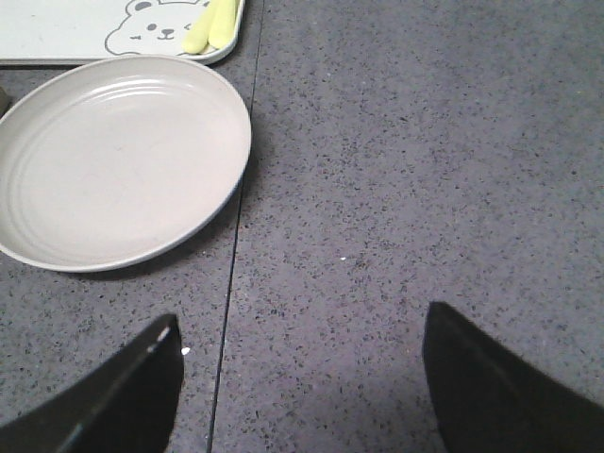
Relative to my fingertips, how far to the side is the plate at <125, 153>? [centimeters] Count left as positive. +13.8
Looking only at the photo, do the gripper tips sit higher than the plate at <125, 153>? no
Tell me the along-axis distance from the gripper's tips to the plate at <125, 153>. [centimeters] 26.1
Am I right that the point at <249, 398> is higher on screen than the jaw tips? no
